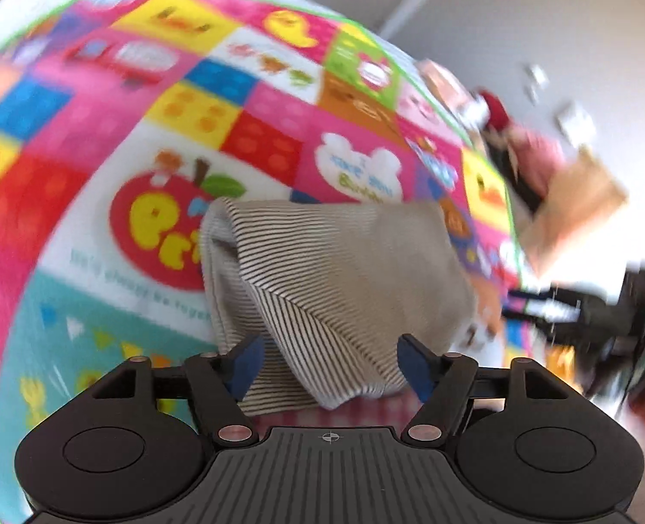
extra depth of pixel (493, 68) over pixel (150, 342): 127.5 cm
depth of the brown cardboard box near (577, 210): 59.7 cm
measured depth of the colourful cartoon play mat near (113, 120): 26.3 cm
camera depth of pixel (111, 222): 22.7 cm
